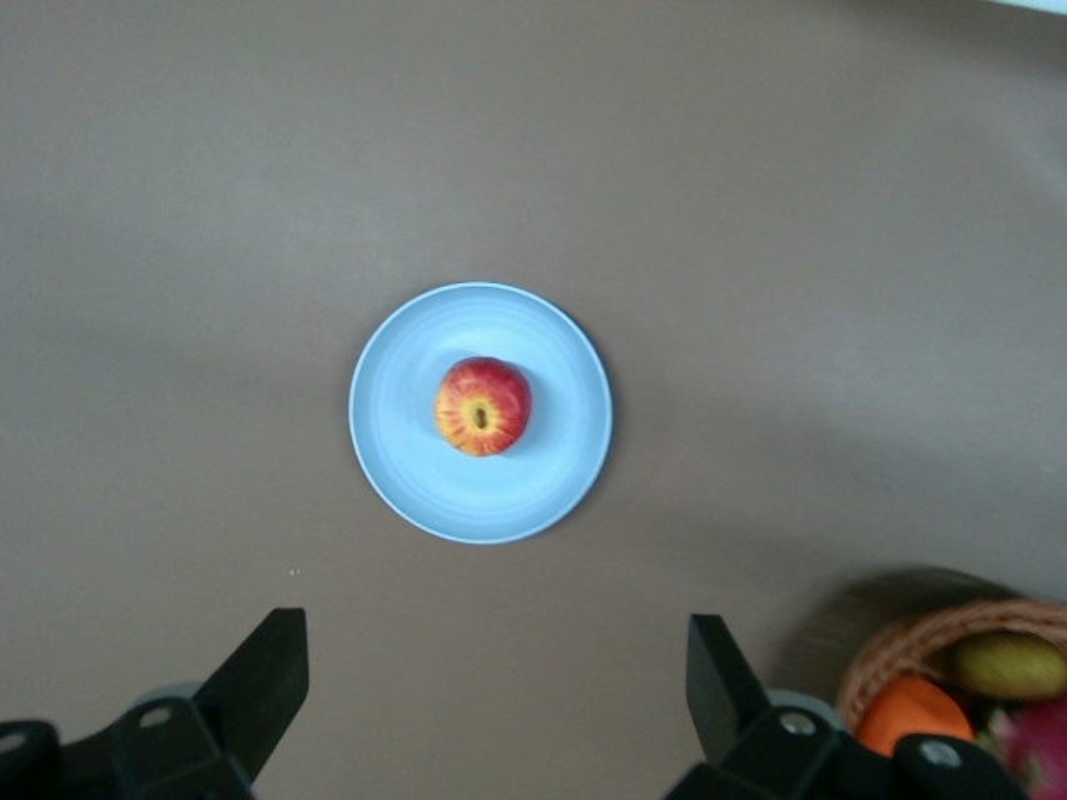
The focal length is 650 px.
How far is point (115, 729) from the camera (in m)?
0.10
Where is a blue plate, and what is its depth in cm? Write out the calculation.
Position in the image: (464, 499)
Endpoints: (350, 413), (611, 413)
Span in the image = 611 − 350 = 261 px
Real span ≈ 19.8 cm
Distance from the camera = focal length × real span ÷ span in the image = 650 × 19.8 ÷ 261 = 49.3 cm
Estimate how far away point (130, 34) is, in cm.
49.2
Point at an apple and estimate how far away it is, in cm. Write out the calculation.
Position in the image: (484, 400)
Endpoints: (465, 453), (499, 361)
Span in the image = √((499 − 465)² + (453 − 361)²) = 98 px
Real span ≈ 6.8 cm
Distance from the camera = focal length × real span ÷ span in the image = 650 × 6.8 ÷ 98 = 45.1 cm
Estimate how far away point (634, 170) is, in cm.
47.9
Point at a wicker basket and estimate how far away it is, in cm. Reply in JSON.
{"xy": [906, 645], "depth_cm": 44.1}
